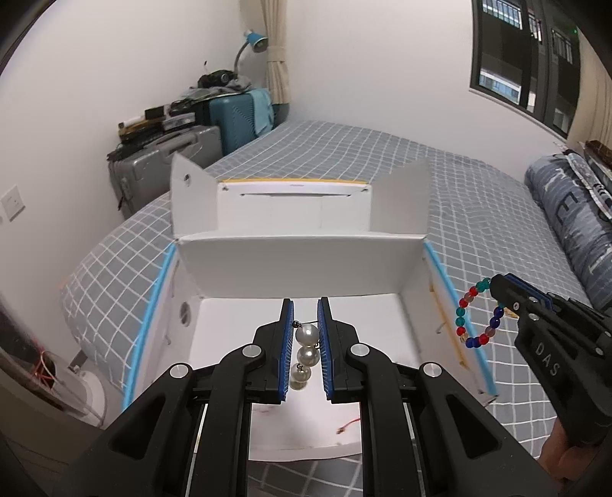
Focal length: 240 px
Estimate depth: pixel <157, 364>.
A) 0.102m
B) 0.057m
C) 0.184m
C

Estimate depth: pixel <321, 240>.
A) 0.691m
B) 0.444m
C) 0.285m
C

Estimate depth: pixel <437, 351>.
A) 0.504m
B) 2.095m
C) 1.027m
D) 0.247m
D

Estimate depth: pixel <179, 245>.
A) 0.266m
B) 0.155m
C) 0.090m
A

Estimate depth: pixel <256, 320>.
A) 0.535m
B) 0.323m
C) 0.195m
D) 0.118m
B

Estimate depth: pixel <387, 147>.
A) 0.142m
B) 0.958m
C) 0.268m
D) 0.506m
B

